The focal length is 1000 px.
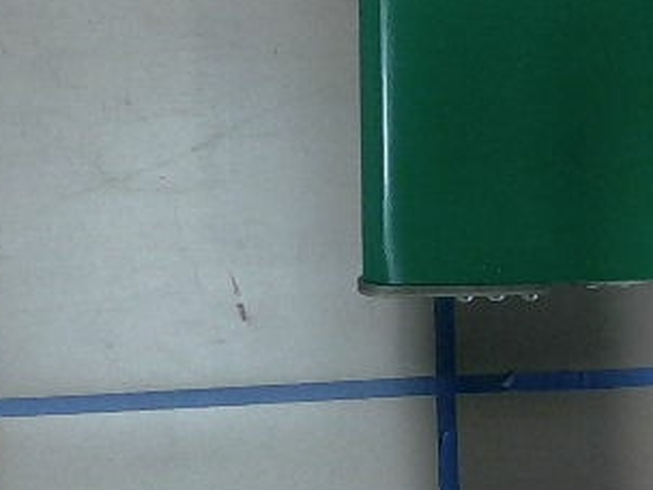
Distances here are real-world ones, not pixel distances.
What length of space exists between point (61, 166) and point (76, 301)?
0.069 m

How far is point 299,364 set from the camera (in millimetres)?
514

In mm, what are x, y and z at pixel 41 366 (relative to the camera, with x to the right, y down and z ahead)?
(-145, 62, 515)

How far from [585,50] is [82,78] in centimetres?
23.8

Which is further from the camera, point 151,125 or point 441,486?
point 441,486

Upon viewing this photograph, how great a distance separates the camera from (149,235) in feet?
1.640

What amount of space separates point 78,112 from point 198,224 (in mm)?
80

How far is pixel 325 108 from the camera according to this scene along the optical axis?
0.485m

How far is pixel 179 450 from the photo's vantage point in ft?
1.718

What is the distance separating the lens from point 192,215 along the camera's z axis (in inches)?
19.58

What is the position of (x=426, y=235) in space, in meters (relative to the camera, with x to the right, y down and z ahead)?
(0.043, -0.004, 0.423)

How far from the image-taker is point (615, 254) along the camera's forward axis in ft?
1.394

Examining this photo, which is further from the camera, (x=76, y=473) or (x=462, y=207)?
(x=76, y=473)

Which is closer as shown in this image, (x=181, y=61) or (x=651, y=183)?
(x=651, y=183)

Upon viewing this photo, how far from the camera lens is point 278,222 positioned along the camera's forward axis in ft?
1.633

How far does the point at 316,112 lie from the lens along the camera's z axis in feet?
1.593

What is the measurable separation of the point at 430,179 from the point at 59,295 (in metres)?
0.206

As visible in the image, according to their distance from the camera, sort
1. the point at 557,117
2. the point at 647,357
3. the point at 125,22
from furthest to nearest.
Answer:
1. the point at 647,357
2. the point at 125,22
3. the point at 557,117

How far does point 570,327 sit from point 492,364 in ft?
0.143

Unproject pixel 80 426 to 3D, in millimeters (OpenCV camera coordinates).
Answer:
(-126, 93, 522)

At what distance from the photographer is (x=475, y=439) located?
52.1 cm

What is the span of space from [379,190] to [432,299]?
0.341ft

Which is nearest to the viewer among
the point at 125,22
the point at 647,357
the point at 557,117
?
the point at 557,117
